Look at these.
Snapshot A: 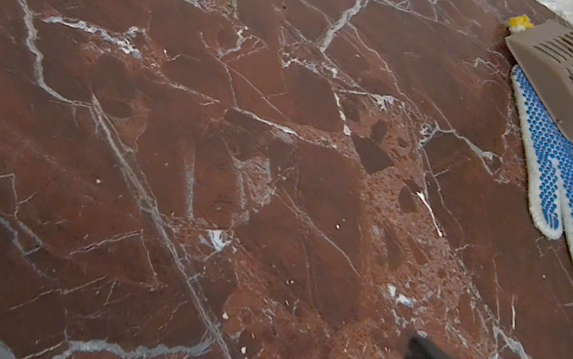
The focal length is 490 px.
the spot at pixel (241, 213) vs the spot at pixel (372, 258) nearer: the spot at pixel (241, 213)
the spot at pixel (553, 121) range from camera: 46.2 centimeters
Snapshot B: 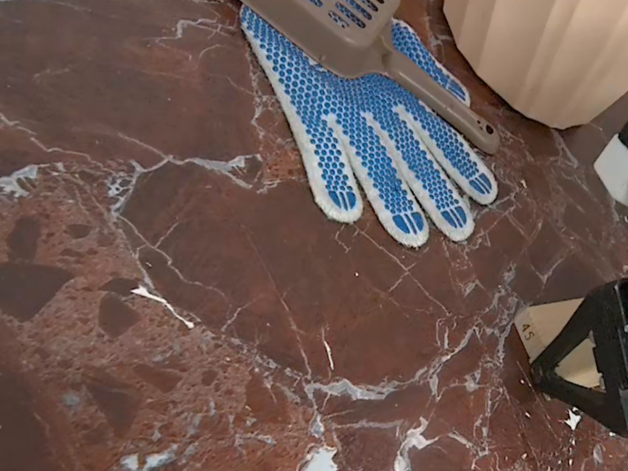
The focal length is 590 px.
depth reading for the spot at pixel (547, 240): 38.4 centimeters
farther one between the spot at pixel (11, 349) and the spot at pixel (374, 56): the spot at pixel (374, 56)
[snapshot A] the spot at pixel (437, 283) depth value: 33.2 centimeters
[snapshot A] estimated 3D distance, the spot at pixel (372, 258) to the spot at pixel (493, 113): 18.7 centimeters
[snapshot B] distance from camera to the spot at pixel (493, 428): 28.6 centimeters
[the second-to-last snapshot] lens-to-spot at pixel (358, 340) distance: 28.5 centimeters
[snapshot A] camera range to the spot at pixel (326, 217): 29.9 centimeters
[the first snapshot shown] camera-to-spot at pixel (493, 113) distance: 43.1 centimeters
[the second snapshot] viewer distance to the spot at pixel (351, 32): 37.4 centimeters
